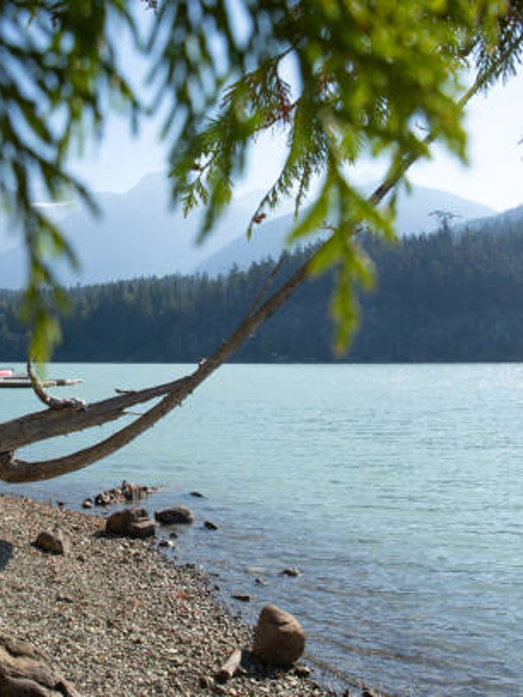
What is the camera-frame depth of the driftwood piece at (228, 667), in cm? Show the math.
Opposite edges: (242, 651), (218, 681)
Physical span across the line of sight ≈ 34.1 cm
Span in pixels = sqrt((242 - 218)^2 + (681 - 651)^2) = 38 px
Focal length ≈ 680 px
Distance from the camera = focal length * physical span / span in pixels = 680 * 34.1 / 38 = 610.2 cm
